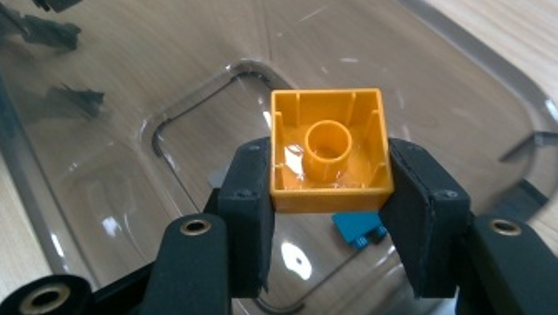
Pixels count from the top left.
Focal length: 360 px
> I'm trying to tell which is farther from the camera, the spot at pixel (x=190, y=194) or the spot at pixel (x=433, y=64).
the spot at pixel (x=190, y=194)
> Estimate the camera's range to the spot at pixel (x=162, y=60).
11.1in
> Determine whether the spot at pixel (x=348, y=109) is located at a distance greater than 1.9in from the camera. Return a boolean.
true
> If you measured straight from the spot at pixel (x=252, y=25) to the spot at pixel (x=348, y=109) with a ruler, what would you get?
7.7in
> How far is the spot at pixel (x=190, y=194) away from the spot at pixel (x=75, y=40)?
4.8in
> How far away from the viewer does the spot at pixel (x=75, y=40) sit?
9.0in
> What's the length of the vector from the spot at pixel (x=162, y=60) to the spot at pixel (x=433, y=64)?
8.2in
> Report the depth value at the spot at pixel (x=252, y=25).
10.9in
